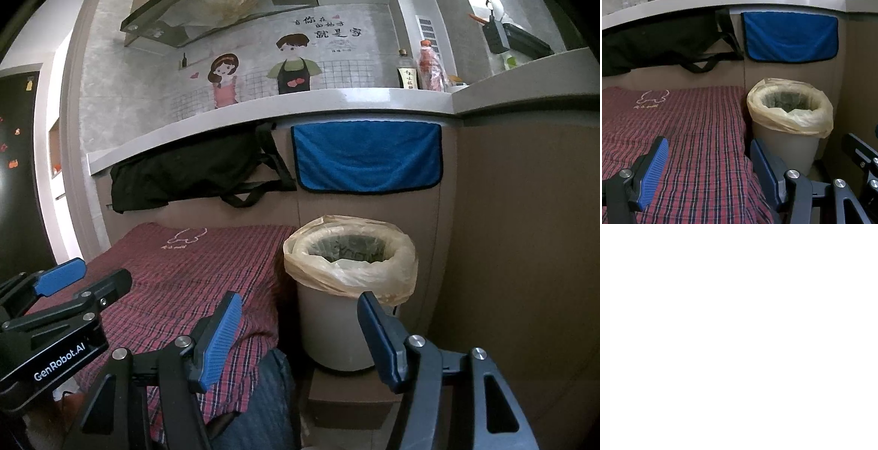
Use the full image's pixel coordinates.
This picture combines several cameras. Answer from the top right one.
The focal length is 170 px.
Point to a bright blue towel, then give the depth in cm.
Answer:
(790,36), 51.1 cm

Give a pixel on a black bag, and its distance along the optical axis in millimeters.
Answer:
(647, 52), 498 millimeters

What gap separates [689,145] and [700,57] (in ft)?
1.11

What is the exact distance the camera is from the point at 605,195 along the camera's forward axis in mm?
55

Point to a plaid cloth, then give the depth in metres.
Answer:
[663,129], 0.369 metres

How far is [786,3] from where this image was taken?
448 mm

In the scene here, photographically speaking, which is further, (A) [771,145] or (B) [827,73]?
(B) [827,73]

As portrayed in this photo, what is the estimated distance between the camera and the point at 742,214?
0.20 m

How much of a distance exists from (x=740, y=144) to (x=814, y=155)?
0.883ft

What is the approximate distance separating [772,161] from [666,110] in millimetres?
420

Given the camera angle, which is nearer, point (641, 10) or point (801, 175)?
point (801, 175)

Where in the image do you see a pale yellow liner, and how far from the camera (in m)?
(791, 118), 0.400 m

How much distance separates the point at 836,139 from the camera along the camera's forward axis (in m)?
0.68

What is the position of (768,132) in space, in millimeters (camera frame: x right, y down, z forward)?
(73, 54, 436)

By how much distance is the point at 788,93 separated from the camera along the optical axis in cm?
57.6

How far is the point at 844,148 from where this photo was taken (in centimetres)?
13.6

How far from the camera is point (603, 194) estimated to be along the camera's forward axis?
0.181 feet

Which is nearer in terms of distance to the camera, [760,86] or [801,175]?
[801,175]

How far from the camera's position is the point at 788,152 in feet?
1.44

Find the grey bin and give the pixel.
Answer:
(786, 149)

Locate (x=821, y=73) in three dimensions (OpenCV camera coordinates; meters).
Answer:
(0.315, -0.135, 0.588)

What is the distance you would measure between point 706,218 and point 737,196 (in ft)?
0.19
